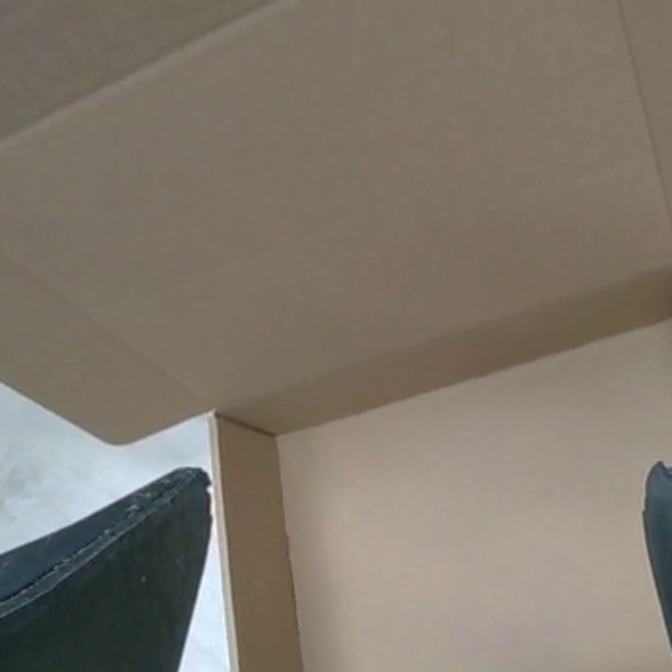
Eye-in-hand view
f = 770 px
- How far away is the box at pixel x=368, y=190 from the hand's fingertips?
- Around 6.7 inches.
